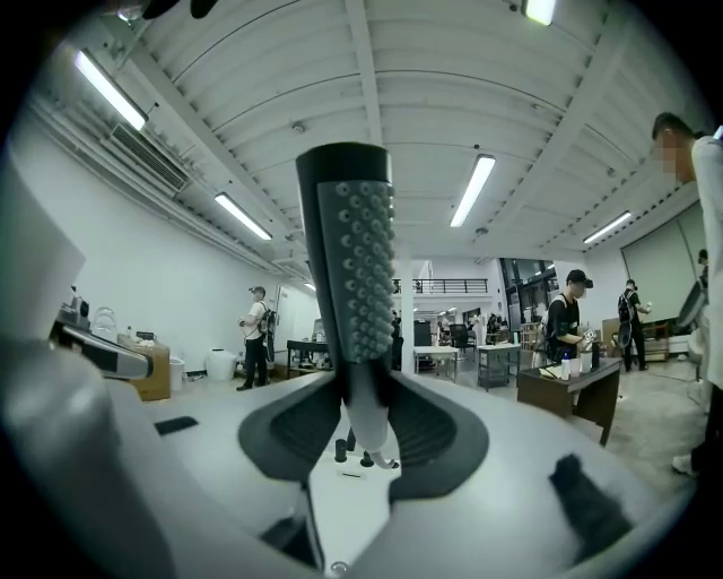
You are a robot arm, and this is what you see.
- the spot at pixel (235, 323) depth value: 339.6 cm
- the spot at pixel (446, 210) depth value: 245.6 cm
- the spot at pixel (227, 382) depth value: 235.2 cm
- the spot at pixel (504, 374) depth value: 253.5 cm
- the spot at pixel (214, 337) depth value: 277.7 cm
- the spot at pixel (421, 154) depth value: 156.4 cm
